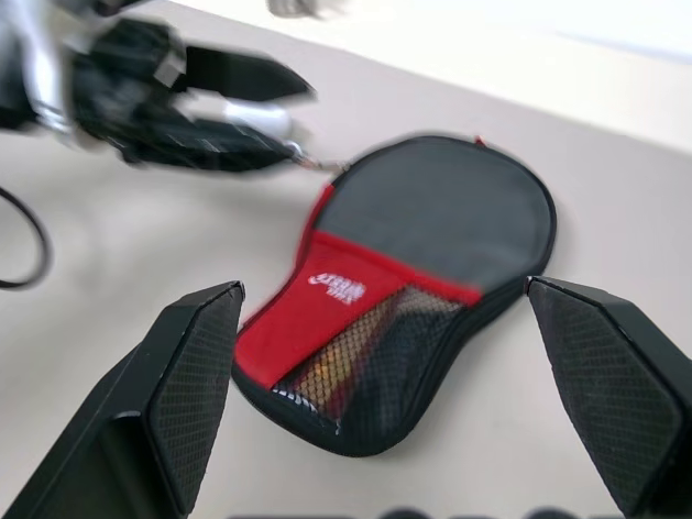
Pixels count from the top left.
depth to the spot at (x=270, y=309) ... 263 mm.
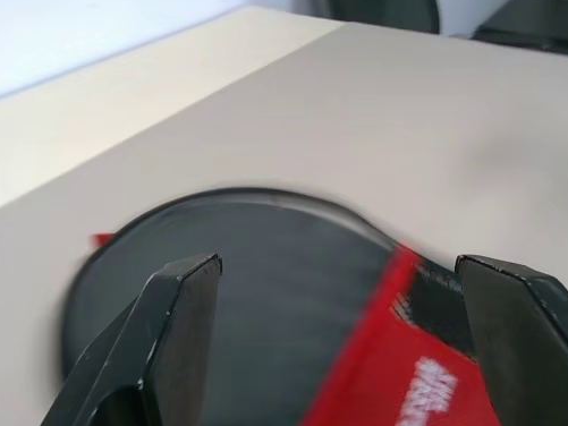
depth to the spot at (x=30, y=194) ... 367 mm.
